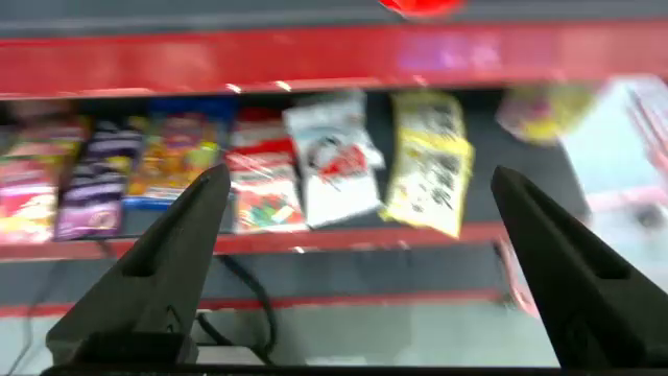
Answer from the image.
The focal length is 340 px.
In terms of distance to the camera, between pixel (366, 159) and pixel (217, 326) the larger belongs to pixel (217, 326).
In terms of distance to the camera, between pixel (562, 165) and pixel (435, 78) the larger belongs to pixel (562, 165).
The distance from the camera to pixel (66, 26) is 24 cm.
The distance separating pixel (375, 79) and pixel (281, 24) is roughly 8 cm.
